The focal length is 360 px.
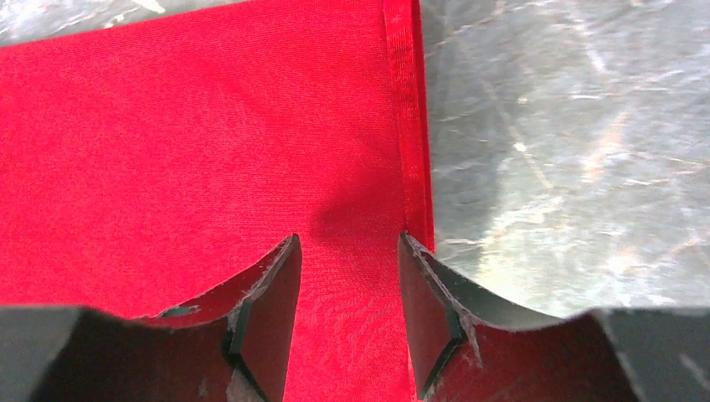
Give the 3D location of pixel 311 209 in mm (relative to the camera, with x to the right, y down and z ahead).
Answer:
(-18, 3, 158)

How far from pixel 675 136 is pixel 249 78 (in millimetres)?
154

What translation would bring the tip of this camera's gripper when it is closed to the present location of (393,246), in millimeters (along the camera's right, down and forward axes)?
(19, 2, 5)

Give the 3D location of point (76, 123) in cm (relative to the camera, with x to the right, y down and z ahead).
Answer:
(-13.2, -3.8, 17.1)

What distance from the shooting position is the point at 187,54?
14.9 centimetres

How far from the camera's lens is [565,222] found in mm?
136

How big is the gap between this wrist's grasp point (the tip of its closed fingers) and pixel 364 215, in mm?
13

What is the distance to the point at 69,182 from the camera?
0.599 ft

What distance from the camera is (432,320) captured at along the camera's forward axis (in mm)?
87

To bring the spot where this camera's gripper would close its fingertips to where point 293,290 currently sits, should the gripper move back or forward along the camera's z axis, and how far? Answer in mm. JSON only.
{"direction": "back", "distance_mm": 23}

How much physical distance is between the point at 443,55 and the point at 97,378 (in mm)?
128

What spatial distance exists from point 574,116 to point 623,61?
21mm

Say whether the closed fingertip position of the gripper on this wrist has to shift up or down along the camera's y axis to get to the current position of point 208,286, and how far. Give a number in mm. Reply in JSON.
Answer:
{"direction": "down", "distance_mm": 27}

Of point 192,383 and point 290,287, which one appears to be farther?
point 290,287

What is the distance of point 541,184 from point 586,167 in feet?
0.051

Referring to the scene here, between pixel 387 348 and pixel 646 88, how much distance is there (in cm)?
14.4

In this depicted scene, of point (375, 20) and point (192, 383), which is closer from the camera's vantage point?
point (192, 383)

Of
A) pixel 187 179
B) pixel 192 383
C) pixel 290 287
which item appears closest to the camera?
pixel 192 383

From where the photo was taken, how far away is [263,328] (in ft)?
0.281

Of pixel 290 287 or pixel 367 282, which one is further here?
pixel 367 282

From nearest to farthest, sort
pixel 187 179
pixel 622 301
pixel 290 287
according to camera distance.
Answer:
pixel 290 287 → pixel 622 301 → pixel 187 179

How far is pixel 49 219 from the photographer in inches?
7.58

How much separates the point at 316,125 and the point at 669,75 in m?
0.119

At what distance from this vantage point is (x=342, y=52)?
0.135 metres

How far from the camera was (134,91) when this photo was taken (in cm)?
15.9

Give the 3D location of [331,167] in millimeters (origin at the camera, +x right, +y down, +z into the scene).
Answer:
(-9, -15, 150)

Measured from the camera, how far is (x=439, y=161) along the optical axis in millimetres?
139
